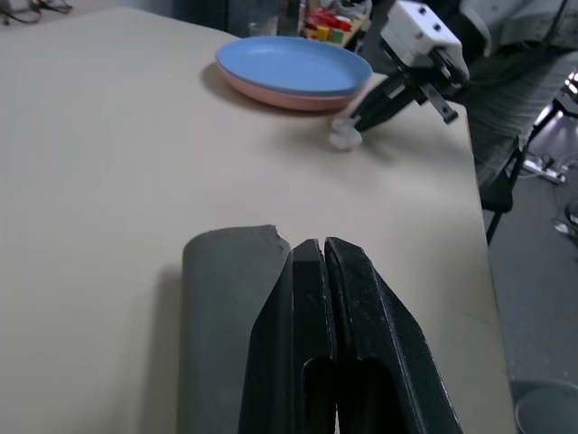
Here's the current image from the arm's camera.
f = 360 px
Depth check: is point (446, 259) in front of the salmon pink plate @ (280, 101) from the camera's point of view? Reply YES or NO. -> YES.
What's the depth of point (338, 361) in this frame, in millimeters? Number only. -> 60
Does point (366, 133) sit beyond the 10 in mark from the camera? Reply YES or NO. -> YES.
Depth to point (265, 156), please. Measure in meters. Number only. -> 0.314
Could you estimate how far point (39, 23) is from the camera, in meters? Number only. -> 0.493
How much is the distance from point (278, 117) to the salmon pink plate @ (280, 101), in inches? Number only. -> 0.6
